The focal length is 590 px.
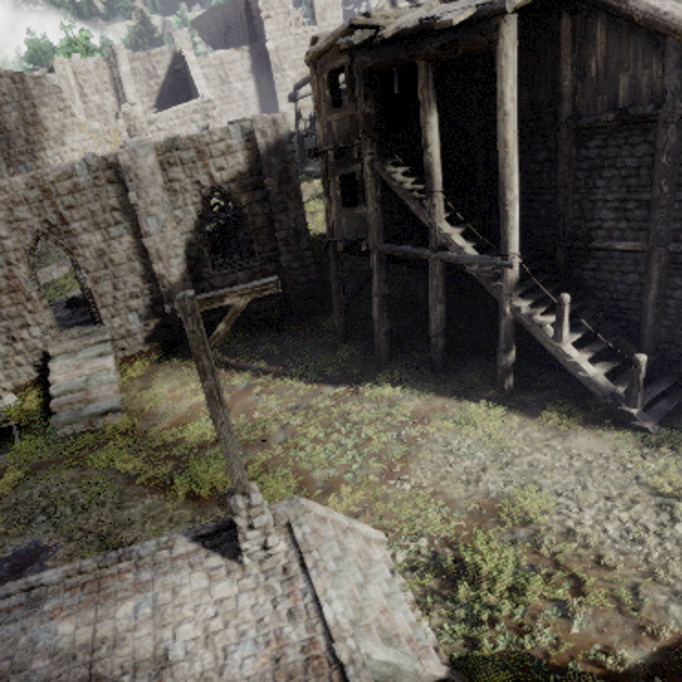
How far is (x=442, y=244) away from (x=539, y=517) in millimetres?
8258

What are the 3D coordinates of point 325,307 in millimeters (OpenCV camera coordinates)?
(-747, -1294, 25395)

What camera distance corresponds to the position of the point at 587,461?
44.9ft

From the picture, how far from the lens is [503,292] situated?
1596 cm

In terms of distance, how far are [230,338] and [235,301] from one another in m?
15.6

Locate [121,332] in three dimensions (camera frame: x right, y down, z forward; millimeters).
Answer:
(-8974, -257, 23474)

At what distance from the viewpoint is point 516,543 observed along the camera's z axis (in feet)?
37.8

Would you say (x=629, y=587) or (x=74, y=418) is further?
(x=74, y=418)

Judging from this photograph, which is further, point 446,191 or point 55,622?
point 446,191

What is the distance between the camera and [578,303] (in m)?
16.3

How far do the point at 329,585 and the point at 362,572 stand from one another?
1.55m

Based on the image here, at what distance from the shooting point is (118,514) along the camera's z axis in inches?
563

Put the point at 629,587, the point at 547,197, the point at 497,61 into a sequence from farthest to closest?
the point at 547,197
the point at 497,61
the point at 629,587

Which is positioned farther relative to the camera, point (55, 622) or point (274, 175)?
point (274, 175)

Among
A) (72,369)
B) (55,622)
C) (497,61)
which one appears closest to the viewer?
(55,622)

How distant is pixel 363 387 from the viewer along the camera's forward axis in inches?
732

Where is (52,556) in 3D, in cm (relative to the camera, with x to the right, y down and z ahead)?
(-700, 522, 1308)

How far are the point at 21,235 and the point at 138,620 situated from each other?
56.4 ft

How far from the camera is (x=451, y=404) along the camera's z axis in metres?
16.9

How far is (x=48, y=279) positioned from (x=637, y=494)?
1204 inches

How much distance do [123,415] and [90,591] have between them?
1043 cm

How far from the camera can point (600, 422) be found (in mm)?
14948

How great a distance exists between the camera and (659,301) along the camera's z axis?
50.2 feet
